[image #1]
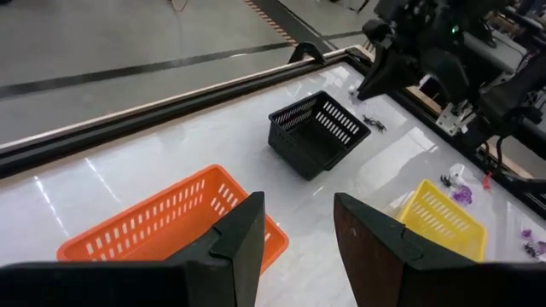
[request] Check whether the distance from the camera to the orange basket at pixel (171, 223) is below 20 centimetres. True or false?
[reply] false
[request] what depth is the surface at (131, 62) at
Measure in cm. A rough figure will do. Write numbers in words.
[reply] one hundred seventy-seven centimetres
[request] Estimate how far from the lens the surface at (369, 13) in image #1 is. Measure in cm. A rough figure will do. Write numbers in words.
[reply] four hundred fifty-five centimetres
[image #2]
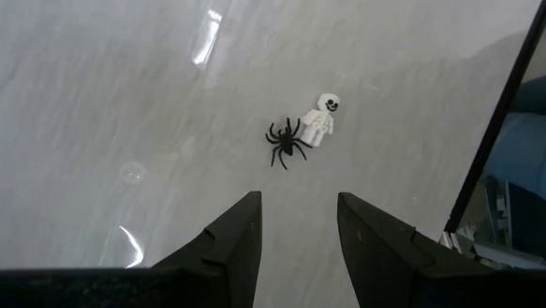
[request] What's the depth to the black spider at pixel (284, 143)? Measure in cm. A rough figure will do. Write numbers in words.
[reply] twenty centimetres
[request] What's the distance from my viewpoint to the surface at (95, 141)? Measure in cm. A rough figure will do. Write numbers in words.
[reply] sixteen centimetres
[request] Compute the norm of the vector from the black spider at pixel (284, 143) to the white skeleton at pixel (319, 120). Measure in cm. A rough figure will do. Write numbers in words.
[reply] three centimetres
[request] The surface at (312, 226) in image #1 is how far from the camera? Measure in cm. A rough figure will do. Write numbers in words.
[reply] thirty-six centimetres
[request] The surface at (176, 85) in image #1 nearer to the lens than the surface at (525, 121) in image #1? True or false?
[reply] false
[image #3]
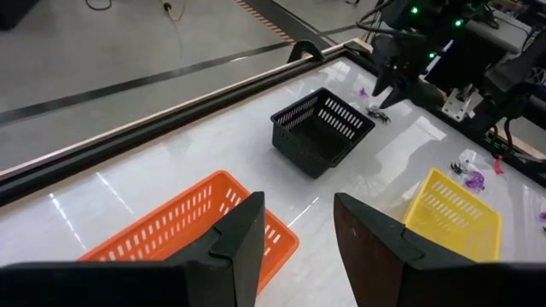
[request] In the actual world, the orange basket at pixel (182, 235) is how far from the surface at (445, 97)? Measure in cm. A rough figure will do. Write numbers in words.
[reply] seventy-six centimetres
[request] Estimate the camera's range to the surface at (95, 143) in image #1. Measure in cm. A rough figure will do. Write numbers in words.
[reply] thirty-two centimetres
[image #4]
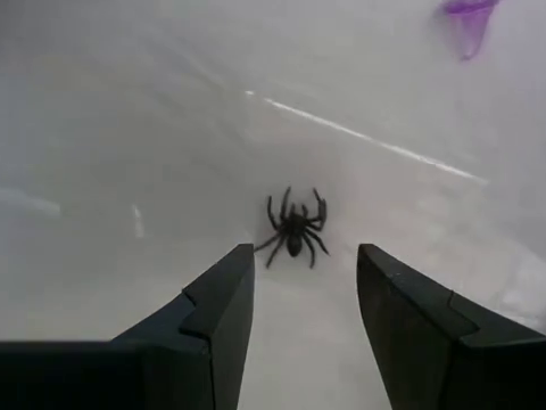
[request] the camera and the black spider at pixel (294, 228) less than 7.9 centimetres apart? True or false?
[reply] false
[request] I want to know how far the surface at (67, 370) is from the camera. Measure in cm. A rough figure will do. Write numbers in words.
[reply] three centimetres
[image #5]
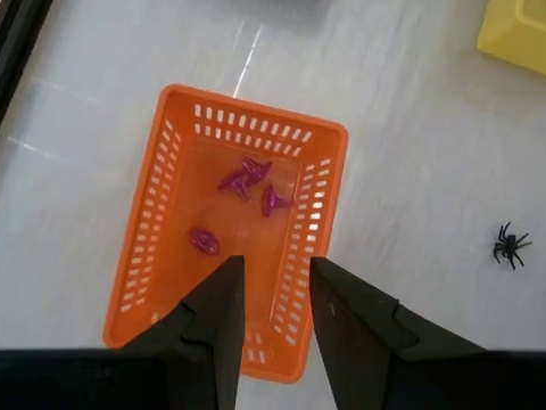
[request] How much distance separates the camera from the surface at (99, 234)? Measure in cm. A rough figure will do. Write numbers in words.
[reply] twenty-five centimetres
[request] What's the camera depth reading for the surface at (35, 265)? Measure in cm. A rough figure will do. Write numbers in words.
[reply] twenty-four centimetres
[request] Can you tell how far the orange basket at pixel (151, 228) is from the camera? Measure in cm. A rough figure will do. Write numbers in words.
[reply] twenty-three centimetres
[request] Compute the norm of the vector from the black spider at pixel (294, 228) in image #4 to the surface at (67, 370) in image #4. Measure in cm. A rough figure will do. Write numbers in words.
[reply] eleven centimetres
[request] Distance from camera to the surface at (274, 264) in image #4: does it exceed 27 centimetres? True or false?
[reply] false
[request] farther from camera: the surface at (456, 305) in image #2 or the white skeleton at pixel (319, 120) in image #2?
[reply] the white skeleton at pixel (319, 120) in image #2
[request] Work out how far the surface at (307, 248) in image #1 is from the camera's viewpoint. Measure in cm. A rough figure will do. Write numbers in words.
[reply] thirty-three centimetres
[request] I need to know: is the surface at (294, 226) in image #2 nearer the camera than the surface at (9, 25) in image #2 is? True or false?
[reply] false
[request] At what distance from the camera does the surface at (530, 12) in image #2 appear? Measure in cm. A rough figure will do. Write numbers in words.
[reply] twenty-five centimetres
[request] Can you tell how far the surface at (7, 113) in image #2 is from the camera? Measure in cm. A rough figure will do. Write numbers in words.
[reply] fourteen centimetres
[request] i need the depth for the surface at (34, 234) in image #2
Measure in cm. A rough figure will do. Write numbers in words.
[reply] sixteen centimetres
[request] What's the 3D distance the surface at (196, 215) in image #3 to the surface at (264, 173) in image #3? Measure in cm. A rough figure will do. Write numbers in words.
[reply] twelve centimetres
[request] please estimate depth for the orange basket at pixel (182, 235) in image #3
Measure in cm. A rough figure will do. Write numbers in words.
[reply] twenty-nine centimetres
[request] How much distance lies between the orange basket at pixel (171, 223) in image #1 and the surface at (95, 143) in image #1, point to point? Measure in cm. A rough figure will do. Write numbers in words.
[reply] fourteen centimetres
